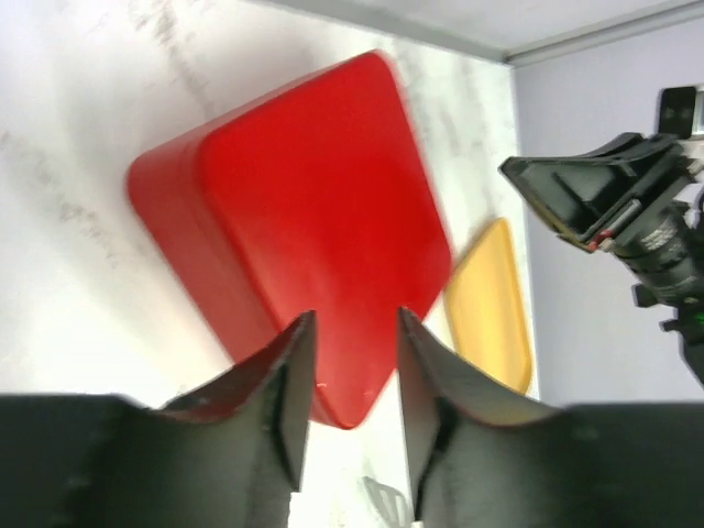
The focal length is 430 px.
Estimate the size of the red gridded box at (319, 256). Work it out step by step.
True size ~ 18.1 cm
Endpoints: (247, 105), (382, 387)
Size in pixels = sqrt((382 - 247)**2 + (387 - 105)**2) = 313 px
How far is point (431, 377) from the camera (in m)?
0.09
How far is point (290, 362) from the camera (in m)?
0.10
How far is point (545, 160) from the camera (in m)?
0.32
